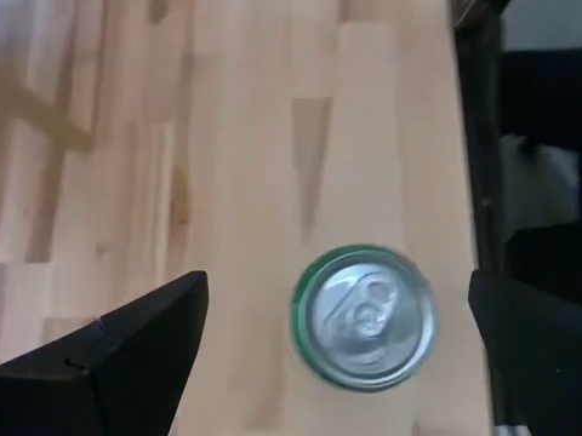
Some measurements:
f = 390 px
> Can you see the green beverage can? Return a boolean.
true
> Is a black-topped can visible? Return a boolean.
false
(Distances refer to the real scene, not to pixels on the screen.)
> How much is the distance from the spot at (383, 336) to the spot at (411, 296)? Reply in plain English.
In the real scene, the spot at (383, 336) and the spot at (411, 296) are separated by 2.1 cm, point to point.
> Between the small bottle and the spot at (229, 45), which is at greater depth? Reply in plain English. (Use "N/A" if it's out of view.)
N/A
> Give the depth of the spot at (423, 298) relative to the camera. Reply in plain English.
Seen from the camera, the spot at (423, 298) lies at a depth of 16.4 cm.
